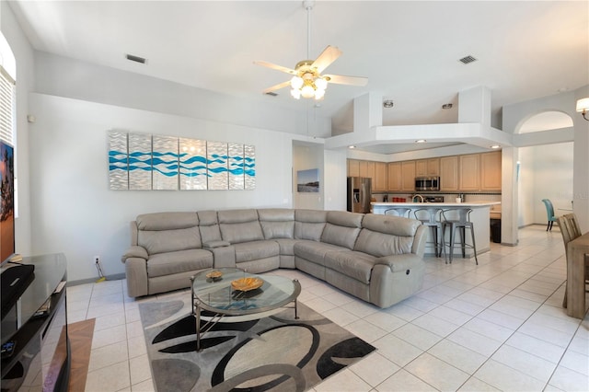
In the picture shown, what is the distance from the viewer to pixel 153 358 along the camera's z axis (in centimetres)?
205

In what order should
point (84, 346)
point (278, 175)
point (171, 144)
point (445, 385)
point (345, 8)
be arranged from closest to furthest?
point (445, 385) < point (84, 346) < point (345, 8) < point (171, 144) < point (278, 175)

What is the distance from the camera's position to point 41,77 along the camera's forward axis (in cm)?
356

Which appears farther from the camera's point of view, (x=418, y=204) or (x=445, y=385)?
(x=418, y=204)

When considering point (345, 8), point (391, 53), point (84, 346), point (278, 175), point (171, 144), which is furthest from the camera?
point (278, 175)

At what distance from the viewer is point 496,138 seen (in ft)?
17.1

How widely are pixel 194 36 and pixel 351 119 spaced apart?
4430mm

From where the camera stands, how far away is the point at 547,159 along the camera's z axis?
8.52 m

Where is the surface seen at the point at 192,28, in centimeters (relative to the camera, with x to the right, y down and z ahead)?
(-123, -203, 302)

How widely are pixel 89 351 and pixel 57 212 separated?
7.66 ft

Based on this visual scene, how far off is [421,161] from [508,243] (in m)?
3.23

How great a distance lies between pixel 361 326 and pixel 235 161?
3693 millimetres

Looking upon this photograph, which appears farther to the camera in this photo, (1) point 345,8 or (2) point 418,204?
(2) point 418,204

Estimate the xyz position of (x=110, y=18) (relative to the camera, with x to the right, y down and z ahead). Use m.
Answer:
(-2.12, -2.04, 2.88)

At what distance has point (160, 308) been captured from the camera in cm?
291

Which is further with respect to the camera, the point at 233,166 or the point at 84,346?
the point at 233,166

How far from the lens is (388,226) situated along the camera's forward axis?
351cm

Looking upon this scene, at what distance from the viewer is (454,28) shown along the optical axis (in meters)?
3.03

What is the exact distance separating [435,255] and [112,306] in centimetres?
553

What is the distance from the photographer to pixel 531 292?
330 cm

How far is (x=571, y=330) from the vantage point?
2.40 m

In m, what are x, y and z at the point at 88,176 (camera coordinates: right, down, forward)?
(-3.04, -0.29, 3.70)

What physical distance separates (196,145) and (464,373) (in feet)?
15.3
